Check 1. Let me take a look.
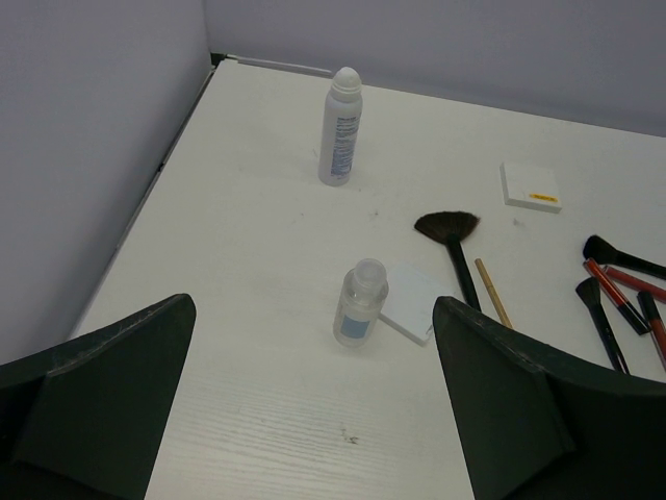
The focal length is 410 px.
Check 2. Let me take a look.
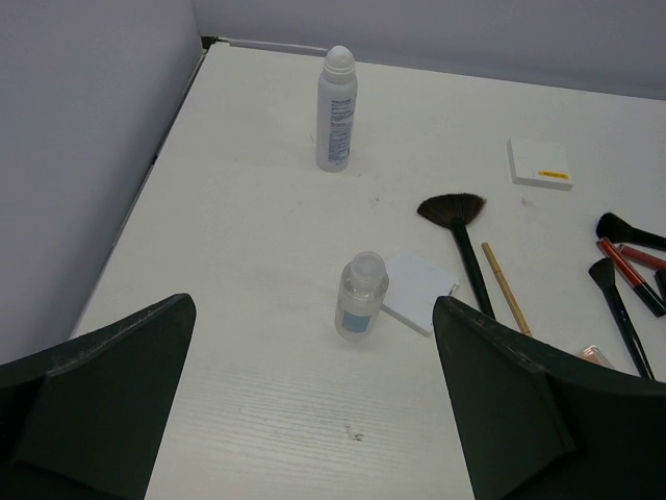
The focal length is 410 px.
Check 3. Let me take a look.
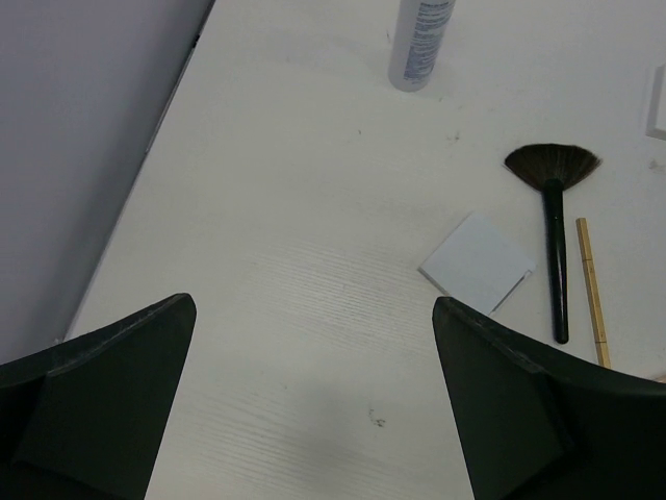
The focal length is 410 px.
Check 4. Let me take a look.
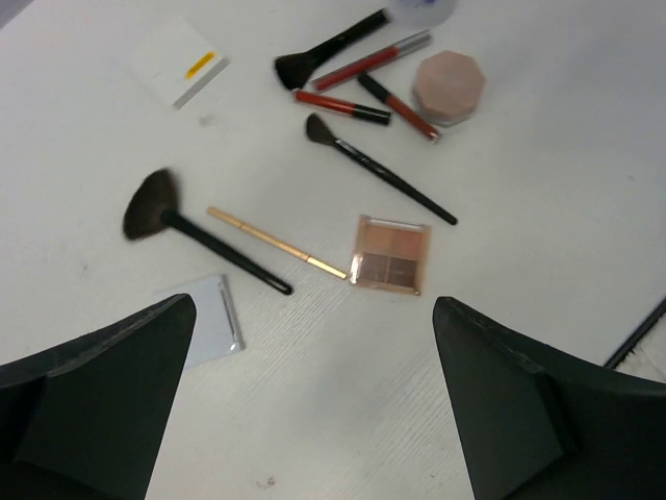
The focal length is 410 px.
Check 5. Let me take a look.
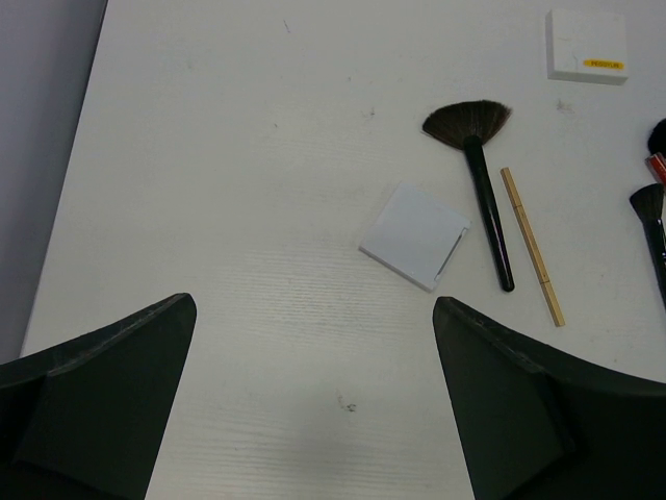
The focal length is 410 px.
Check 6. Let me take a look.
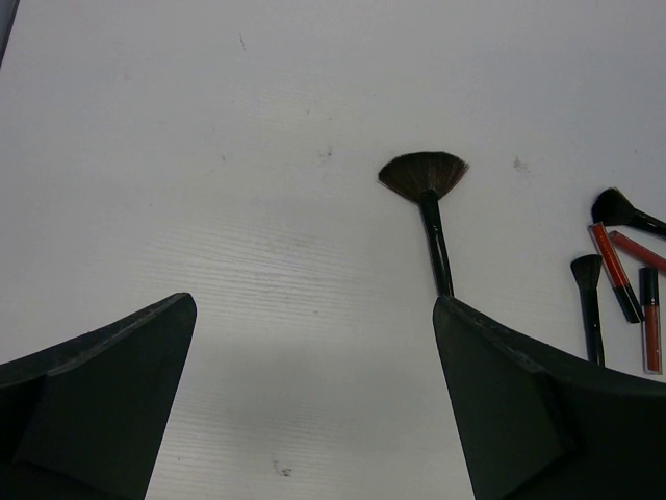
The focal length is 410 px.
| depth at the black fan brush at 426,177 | 37.2 cm |
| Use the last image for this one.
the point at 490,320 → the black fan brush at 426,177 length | 27.4 cm |
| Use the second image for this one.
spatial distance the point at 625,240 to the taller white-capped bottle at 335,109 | 37.9 cm |
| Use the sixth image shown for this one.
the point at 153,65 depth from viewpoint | 35.8 cm |
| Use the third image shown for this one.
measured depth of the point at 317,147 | 39.6 cm |
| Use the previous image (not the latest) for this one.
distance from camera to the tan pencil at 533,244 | 36.5 cm |
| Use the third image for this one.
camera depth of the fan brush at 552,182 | 37.2 cm |
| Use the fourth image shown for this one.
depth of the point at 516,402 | 8.4 cm |
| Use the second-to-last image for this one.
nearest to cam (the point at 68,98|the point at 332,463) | the point at 332,463 |
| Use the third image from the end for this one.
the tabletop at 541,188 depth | 38.7 cm |
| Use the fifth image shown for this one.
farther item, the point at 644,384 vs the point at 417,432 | the point at 417,432 |
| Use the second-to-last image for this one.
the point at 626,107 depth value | 40.1 cm |
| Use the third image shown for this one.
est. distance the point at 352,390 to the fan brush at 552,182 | 26.1 cm |
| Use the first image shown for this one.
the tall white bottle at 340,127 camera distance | 46.5 cm |
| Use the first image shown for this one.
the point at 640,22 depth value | 58.4 cm |
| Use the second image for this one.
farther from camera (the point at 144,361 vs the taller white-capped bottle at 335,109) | the taller white-capped bottle at 335,109 |
